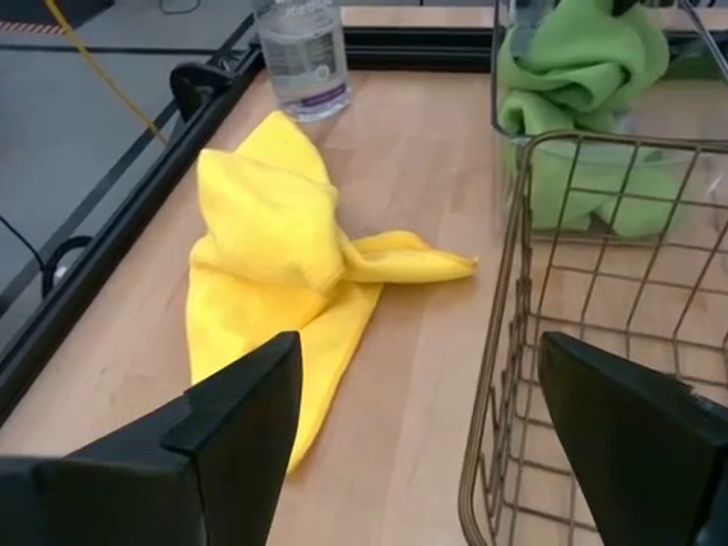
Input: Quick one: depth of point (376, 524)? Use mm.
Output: About 259 millimeters.
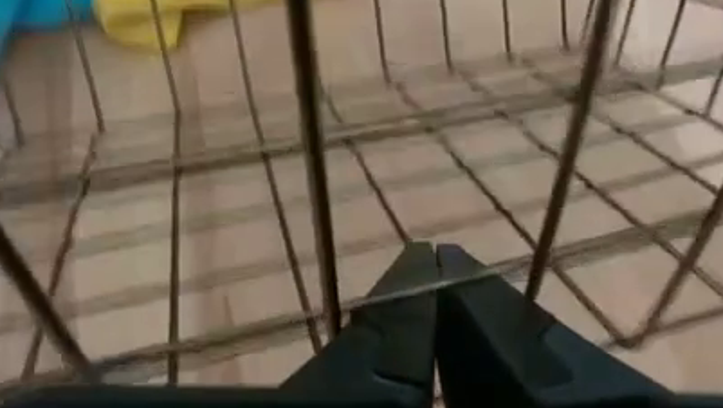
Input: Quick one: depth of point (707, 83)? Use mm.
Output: About 250 millimeters.
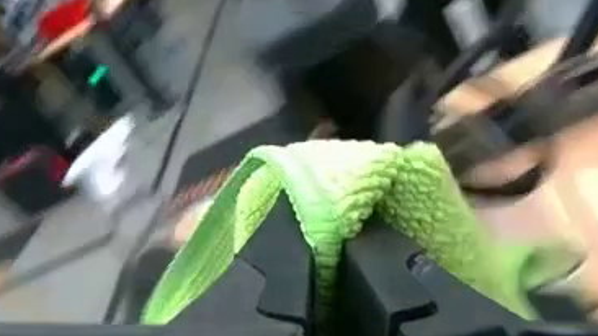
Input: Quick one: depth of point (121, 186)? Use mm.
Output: About 522 millimeters.
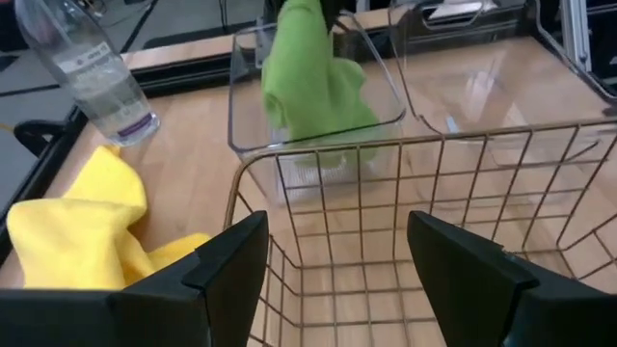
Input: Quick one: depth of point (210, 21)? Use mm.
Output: About 2754 millimeters.
